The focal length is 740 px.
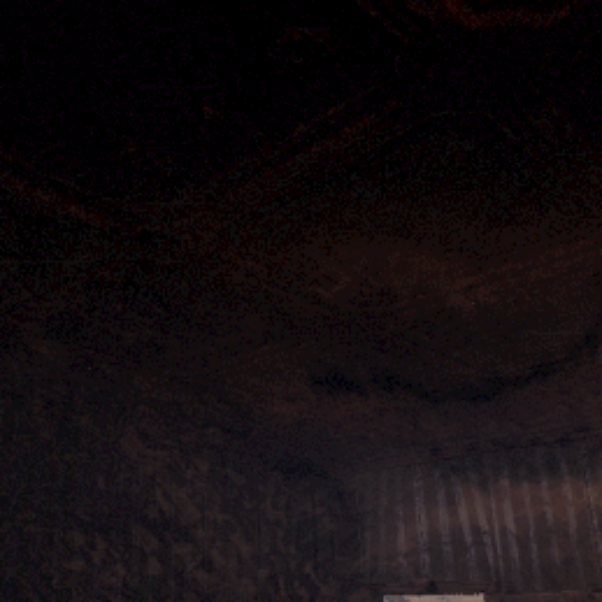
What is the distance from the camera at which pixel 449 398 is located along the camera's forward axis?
7315 mm

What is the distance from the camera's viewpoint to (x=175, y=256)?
4.18 m

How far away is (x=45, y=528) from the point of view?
623cm

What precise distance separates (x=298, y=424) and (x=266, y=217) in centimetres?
456

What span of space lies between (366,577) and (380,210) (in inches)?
272

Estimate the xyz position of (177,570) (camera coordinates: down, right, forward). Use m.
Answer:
(2.75, -1.25, 7.23)

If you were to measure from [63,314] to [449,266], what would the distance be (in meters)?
2.49

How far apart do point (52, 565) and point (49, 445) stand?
1.08 m

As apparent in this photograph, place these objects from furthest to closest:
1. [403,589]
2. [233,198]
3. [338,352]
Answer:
[403,589] > [338,352] > [233,198]

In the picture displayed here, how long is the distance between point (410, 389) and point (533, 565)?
2868 mm

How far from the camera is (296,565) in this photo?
8605 millimetres

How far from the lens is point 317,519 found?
9.14 m

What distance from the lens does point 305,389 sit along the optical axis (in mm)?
6801

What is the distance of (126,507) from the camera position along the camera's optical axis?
275 inches

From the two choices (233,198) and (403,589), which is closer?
(233,198)

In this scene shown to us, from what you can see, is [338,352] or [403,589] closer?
[338,352]

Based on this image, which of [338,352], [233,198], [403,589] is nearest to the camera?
[233,198]

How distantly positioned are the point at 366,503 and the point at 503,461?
1.94m

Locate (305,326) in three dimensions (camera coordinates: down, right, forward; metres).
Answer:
(0.20, 0.01, 5.32)

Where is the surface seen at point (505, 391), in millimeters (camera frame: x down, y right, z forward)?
(881, 1865, 7163)

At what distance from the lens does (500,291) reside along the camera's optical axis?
4.93 meters

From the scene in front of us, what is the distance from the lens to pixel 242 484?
8.31 meters
